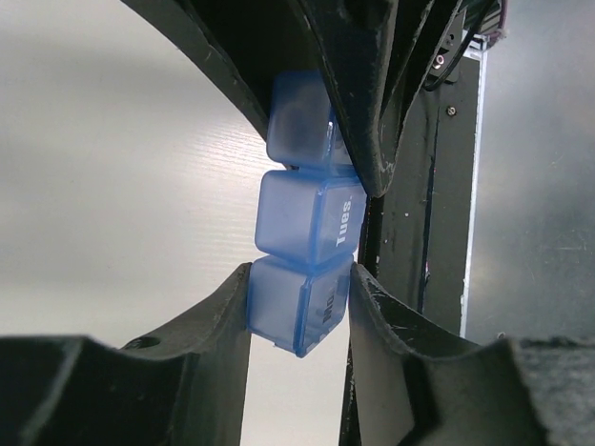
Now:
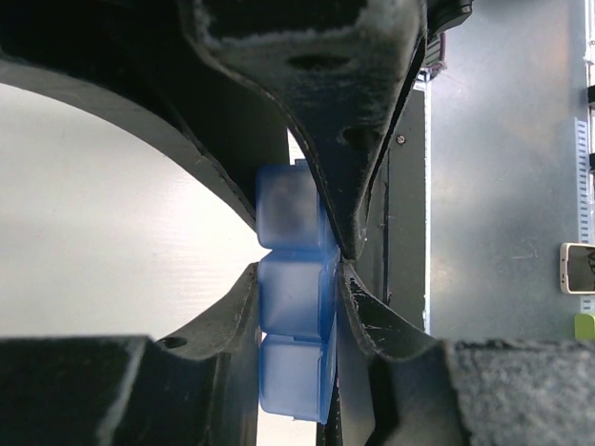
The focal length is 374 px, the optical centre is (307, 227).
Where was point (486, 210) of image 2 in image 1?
[536, 195]
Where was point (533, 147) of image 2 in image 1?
[592, 131]
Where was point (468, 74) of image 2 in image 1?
[528, 46]
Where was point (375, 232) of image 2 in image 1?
[417, 208]
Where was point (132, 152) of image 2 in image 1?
[170, 100]
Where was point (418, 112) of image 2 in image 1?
[471, 84]
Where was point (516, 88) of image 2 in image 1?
[579, 65]
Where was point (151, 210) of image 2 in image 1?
[187, 164]
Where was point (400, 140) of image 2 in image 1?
[451, 112]
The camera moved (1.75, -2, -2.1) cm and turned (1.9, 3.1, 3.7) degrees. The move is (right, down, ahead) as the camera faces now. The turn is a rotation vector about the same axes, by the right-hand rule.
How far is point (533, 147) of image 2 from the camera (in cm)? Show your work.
Match in image 1: (592, 131)
Lens distortion: small
With the camera's turn undone = (592, 131) rotated by (-1.9, -3.1, -3.7) degrees = (553, 131)
Shift in x = 553 - 533 = 20 px
Pixels from centre = 553 - 307 = 246 px
Depth = (focal length * move right - pixels from centre * move ahead) / shift = (374 * 1.75 - 246 * (-2.1)) / 20 = (654.5 - (-516.6)) / 20 = 1171.1 / 20 = 58.6 cm
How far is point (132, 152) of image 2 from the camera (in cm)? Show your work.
Match in image 1: (170, 100)
Lens distortion: small
With the camera's turn undone = (170, 100) rotated by (-1.9, -3.1, -3.7) degrees = (140, 121)
Shift in y = 121 - 152 = -31 px
Pixels from centre = 121 - 227 = -106 px
Depth = (focal length * move down - pixels from centre * move ahead) / shift = (374 * (-2) - (-106) * (-2.1)) / (-31) = (-748 - 222.6) / (-31) = -970.6 / (-31) = 31.3 cm
